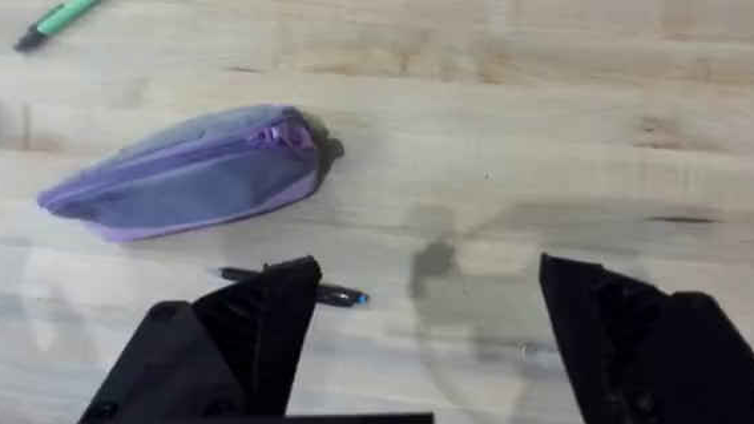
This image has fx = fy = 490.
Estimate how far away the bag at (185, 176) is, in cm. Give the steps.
Real span: about 20.7 cm
Opposite edges: (49, 210), (318, 143)
Apparent span = sqrt((318 - 49)^2 + (210 - 143)^2) = 277 px
Depth = focal length * real span / apparent span = 490 * 20.7 / 277 = 36.6 cm
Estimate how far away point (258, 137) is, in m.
0.349
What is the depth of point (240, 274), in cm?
43.9
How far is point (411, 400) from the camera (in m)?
0.428
